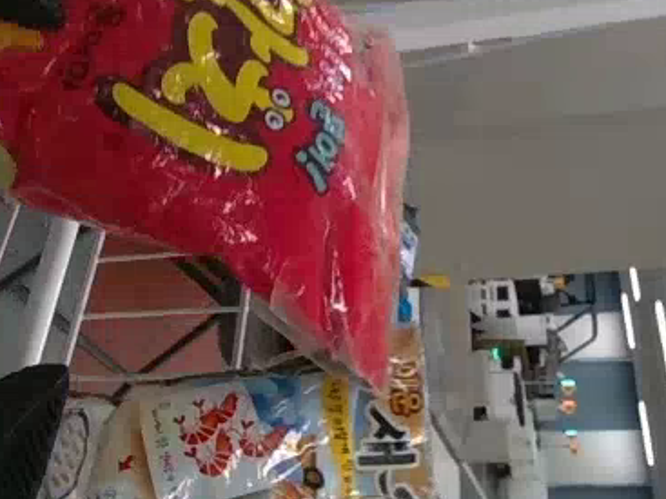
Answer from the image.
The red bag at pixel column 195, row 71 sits 7.4 inches from the camera.
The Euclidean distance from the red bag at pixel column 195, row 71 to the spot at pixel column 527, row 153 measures 67.1 inches.
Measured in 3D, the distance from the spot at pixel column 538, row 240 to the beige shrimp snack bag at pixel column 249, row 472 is 80.3 inches.
